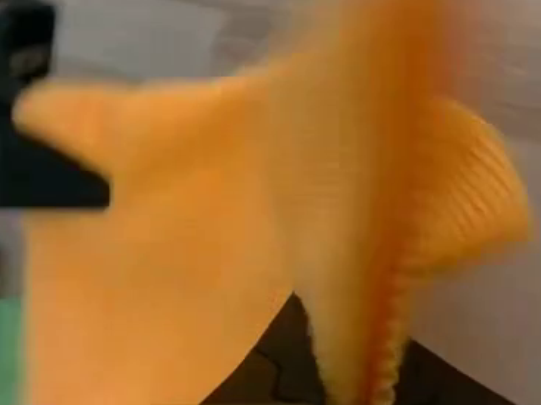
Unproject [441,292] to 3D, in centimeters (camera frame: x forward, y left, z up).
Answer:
(14.1, -5.2, -2.7)

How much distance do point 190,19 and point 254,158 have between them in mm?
119

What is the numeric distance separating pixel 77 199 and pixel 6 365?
4.83 inches

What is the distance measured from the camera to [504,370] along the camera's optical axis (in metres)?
0.126

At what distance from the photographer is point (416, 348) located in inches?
2.91

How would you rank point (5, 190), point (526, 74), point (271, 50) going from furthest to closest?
point (271, 50)
point (5, 190)
point (526, 74)

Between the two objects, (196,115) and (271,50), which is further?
(271,50)

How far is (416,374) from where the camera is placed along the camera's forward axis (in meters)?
0.065

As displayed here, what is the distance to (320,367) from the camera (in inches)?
2.74

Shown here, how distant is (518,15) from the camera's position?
15.0 centimetres

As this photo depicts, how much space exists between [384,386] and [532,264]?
8.5cm

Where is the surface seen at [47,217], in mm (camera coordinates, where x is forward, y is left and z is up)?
(185, 85, -6)

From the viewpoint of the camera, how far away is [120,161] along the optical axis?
170mm

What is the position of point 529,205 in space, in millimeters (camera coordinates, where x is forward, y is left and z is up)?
(134, -74, -1)

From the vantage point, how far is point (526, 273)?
12.9 centimetres

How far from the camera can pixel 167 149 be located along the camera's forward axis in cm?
16.5

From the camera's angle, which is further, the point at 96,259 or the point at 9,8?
the point at 9,8

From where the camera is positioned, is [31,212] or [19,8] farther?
[19,8]

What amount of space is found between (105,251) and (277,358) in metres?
0.121

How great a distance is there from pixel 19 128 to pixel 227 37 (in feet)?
0.318

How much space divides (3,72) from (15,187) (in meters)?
0.056

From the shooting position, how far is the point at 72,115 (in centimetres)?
17.4

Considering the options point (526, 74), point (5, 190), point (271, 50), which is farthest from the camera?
point (271, 50)
